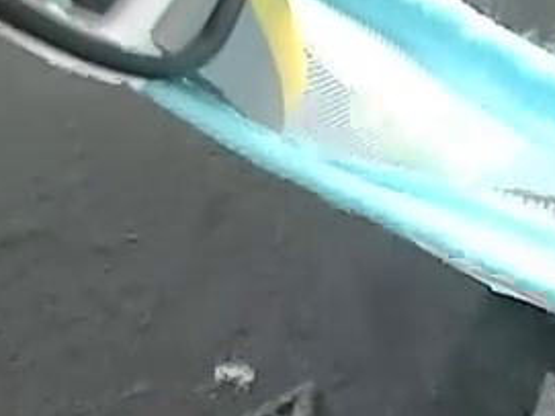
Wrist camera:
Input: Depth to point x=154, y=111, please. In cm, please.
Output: I'd estimate 45.4 cm.
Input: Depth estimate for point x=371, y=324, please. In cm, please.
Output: I'd estimate 31.8 cm.
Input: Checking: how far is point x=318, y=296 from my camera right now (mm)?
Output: Around 335 mm.
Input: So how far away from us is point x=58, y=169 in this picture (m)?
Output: It's roughly 0.428 m from the lens.
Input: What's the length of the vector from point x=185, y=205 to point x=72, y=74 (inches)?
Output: Looks like 5.5 in.
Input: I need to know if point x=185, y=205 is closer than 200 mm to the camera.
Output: No
